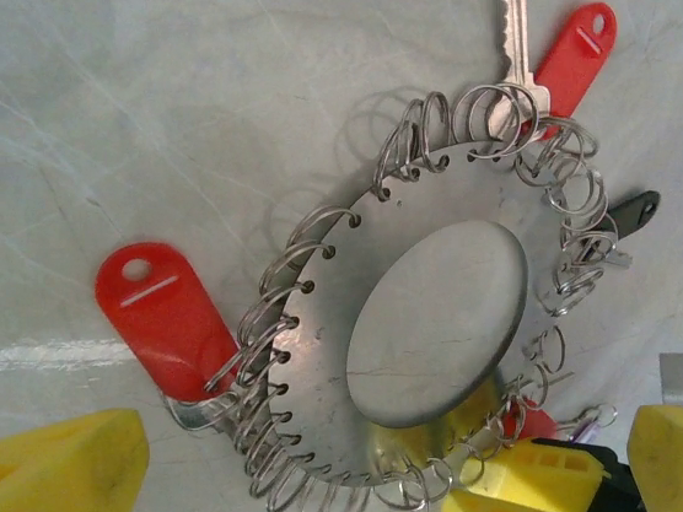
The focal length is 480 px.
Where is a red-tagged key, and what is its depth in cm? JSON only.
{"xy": [150, 294], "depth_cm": 11.6}
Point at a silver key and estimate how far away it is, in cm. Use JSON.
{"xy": [516, 46], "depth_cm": 15.2}
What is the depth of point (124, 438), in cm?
8.8
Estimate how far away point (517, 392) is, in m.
0.234
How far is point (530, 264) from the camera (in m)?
0.201
